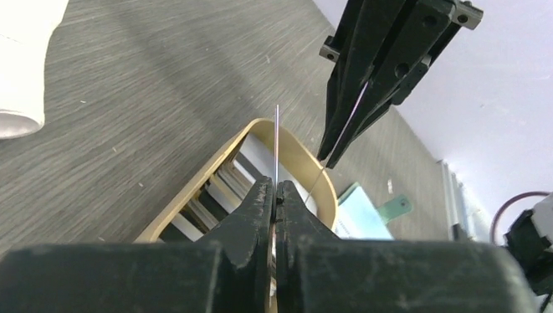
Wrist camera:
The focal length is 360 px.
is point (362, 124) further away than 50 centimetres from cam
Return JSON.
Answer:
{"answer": false}
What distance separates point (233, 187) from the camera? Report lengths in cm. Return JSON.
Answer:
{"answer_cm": 25}
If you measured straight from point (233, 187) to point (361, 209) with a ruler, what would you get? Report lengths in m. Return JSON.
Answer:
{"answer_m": 0.20}
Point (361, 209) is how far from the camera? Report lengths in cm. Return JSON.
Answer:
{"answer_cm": 40}
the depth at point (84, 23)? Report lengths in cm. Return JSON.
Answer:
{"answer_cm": 26}
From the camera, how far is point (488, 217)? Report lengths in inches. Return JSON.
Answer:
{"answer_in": 33}
